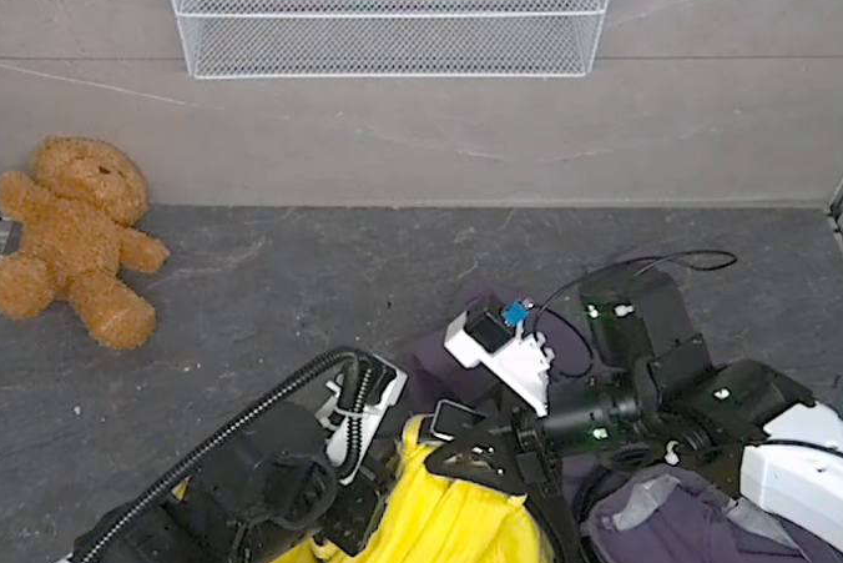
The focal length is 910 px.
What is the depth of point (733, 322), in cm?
111.8
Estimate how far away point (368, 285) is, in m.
1.155
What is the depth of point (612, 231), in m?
1.218
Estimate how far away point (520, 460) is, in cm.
66.7
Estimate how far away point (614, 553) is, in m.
0.895
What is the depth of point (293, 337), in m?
1.088
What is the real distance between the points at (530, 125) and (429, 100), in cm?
13.6
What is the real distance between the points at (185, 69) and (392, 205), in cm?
38.1
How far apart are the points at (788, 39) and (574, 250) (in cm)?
35.3
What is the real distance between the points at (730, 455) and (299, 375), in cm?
27.7
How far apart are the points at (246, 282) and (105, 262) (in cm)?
17.4
